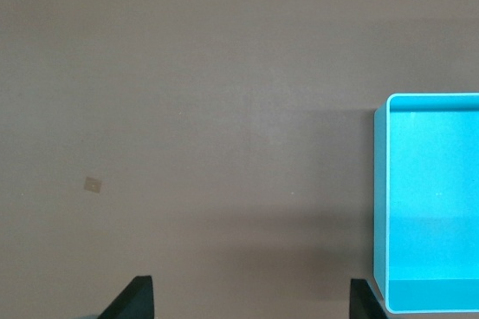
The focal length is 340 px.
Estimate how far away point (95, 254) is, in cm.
59.7
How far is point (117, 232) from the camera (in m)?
0.595
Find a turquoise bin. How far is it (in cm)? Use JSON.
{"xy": [463, 159], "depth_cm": 57.6}
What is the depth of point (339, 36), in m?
0.572
